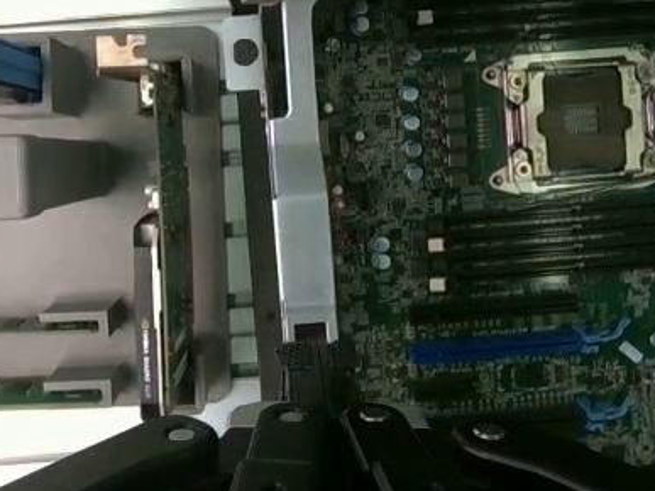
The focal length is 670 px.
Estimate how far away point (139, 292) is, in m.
0.293
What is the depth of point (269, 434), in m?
0.100
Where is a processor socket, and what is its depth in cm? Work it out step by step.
Pixel: (583, 109)
Opposite edges: (576, 52), (584, 189)
Span in the image = √((584 − 576)² + (189 − 52)²) = 137 px
Real span ≈ 7.3 cm
Depth = focal length × real span / span in the image = 670 × 7.3 / 137 = 35.7 cm
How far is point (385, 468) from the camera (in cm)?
8.9
